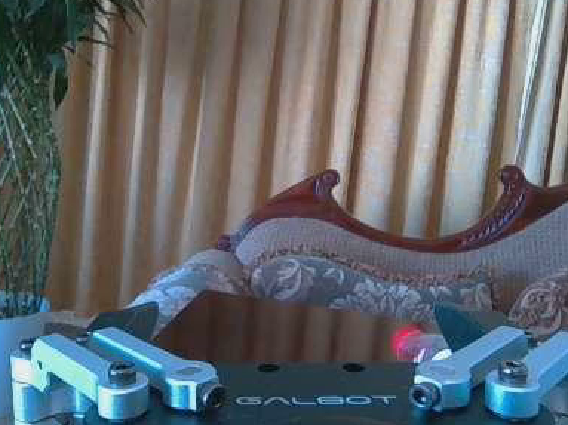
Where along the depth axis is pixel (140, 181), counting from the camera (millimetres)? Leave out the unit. 2478
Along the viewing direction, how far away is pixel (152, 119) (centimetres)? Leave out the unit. 246.7
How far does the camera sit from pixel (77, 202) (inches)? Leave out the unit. 100.3
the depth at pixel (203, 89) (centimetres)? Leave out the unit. 244.3
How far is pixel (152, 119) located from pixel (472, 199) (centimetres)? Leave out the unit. 136.3
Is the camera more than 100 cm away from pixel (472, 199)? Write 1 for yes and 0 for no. 1
